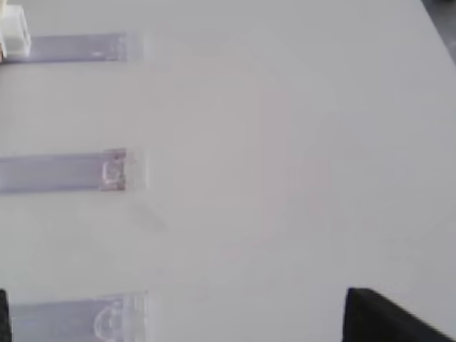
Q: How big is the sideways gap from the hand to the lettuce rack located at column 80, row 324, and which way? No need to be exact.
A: 6 cm left.
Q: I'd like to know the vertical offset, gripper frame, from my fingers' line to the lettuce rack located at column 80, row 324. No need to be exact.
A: 12 cm down.
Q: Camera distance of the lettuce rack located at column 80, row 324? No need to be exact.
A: 33 cm.
